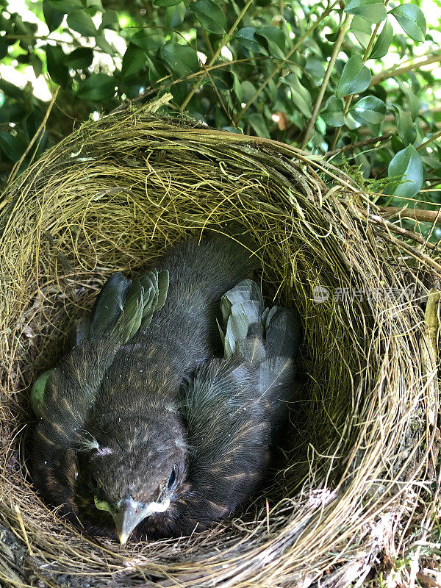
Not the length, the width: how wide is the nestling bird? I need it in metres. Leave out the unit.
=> 0.070
